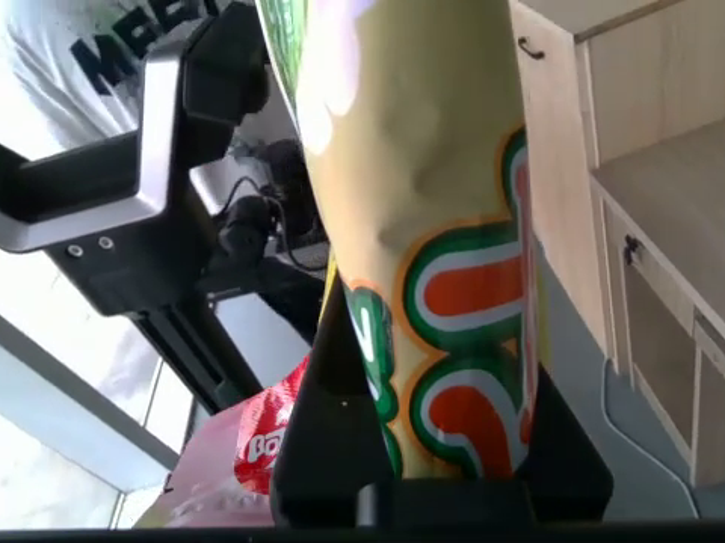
Compared to point 535,79, how much farther from the lens is point 607,377, in millimetres? Tell me briefly. Looks like 265 millimetres.
Compared to the red packet near 256,444, how much farther from the lens is point 568,225, in millimetres? Tell me briefly. Looks like 1146 millimetres.
Compared to point 343,438, how much farther from the lens is point 660,178, in millimetres? Tell me briefly. Looks like 776 millimetres.
please estimate depth for point 153,213
(in millimetres) Tell me briefly. 239 millimetres from the camera.
Estimate how far from the lens point 80,234 is. (in millimetres) Tell me briefly. Approximately 246 millimetres.
